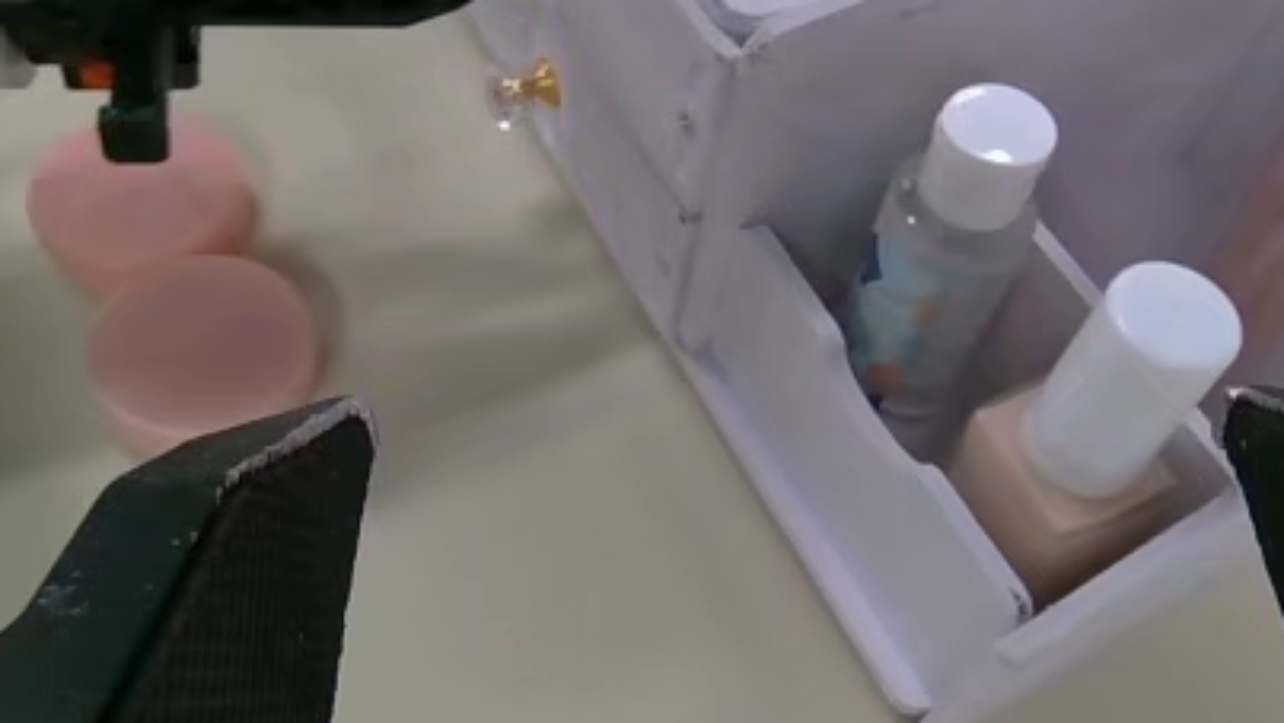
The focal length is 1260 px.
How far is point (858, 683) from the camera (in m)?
0.29
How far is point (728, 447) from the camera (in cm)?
32.4
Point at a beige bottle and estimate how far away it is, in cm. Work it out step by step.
Pixel: (1059, 472)
Edge pixels: (1053, 371), (1173, 494)
Apparent size = √((1173 − 1053)² + (494 − 371)²) = 172 px
Actual size ≈ 3.3 cm
Depth = focal length × actual size ÷ apparent size = 1260 × 3.3 ÷ 172 = 24.2 cm
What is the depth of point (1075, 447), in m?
0.23
